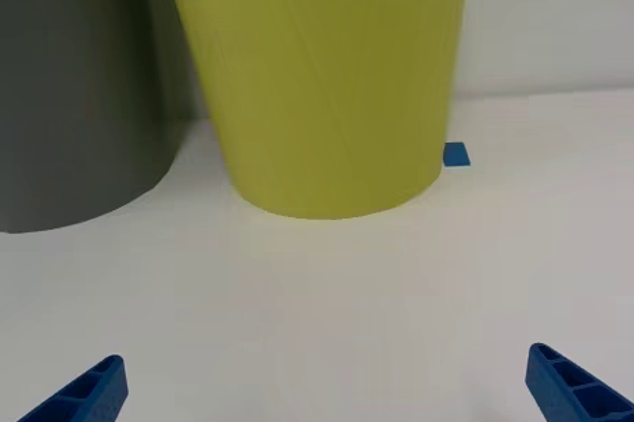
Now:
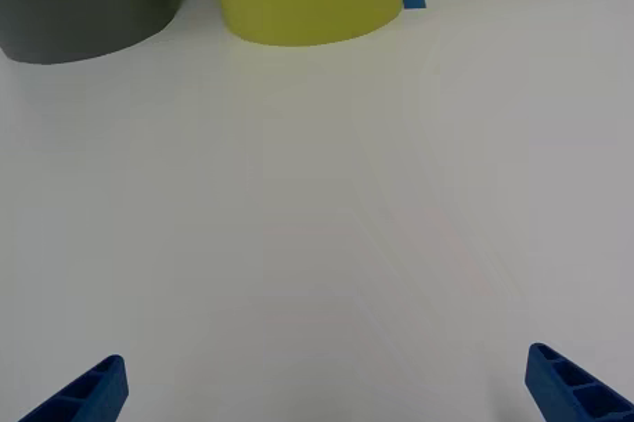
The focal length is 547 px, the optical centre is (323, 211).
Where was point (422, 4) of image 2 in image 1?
[466, 161]
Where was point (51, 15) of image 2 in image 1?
[18, 182]
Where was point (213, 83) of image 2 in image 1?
[213, 277]
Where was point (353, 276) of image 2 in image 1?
out of view
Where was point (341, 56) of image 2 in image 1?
[373, 237]
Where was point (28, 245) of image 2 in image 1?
out of view
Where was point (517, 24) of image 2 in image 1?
[584, 193]
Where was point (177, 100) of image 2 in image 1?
[166, 303]
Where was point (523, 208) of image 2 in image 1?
out of view
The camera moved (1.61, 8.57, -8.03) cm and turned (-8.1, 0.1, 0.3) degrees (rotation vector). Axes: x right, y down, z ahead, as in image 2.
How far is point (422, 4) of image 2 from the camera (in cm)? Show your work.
Match in image 1: (466, 161)
Lens distortion: small
Corrected for the turn = (466, 161) rotated by (8.1, -0.1, -0.3) degrees = (468, 81)
Shift in y = 81 - 4 = 77 px
Pixels from centre = 81 - 211 = -130 px
Depth = (focal length × move down - pixels from centre × move ahead) / shift = (547 × 8.57 - (-130) × (-8.03)) / 77 = (4687.79 - 1043.9) / 77 = 3643.89 / 77 = 47.3 cm
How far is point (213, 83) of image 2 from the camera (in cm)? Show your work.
Match in image 1: (213, 277)
Lens distortion: small
Corrected for the turn = (213, 277) rotated by (8.1, -0.1, -0.3) degrees = (213, 200)
Shift in y = 200 - 83 = 117 px
Pixels from centre = 200 - 211 = -11 px
Depth = (focal length × move down - pixels from centre × move ahead) / shift = (547 × 8.57 - (-11) × (-8.03)) / 117 = (4687.79 - 88.33) / 117 = 4599.46 / 117 = 39.3 cm
